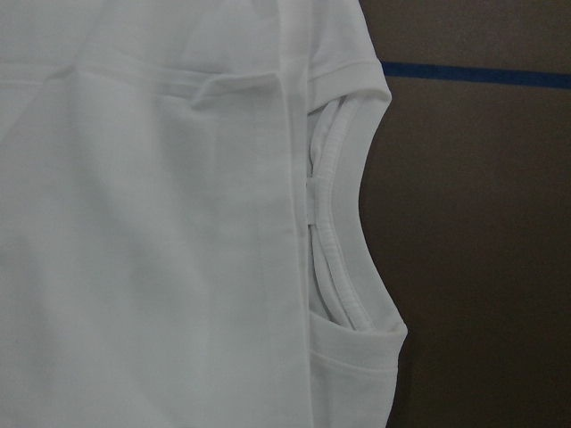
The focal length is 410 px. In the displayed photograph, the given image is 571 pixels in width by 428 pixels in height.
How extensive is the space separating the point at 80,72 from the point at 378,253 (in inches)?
9.74

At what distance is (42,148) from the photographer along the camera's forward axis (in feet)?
0.95

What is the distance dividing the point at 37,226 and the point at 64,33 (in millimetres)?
148

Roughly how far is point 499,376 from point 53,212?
0.978ft

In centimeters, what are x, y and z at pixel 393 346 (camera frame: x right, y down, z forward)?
(6.2, 7.8, 24.0)

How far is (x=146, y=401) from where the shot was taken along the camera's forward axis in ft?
0.82

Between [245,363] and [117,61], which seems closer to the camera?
[245,363]

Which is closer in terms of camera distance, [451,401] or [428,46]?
[451,401]

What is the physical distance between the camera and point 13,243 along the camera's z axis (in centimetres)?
28.3

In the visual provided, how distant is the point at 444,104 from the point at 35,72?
0.29 metres

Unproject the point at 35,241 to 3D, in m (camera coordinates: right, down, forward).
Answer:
(-0.171, 0.019, 0.281)

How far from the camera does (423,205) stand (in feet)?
0.84

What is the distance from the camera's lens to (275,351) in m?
0.25

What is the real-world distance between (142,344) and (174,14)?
23.3cm

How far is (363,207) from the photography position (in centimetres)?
26.0

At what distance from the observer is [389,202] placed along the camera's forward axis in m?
0.26

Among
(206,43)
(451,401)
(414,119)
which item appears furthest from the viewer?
(206,43)

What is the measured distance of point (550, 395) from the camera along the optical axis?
0.745ft

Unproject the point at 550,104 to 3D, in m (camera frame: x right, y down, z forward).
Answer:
(0.164, -0.067, 0.256)

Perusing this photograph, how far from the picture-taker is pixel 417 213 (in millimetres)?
255

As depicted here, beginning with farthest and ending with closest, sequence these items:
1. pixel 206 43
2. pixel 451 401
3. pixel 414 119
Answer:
pixel 206 43
pixel 414 119
pixel 451 401

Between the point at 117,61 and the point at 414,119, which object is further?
the point at 117,61

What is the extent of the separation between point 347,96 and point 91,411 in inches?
10.17
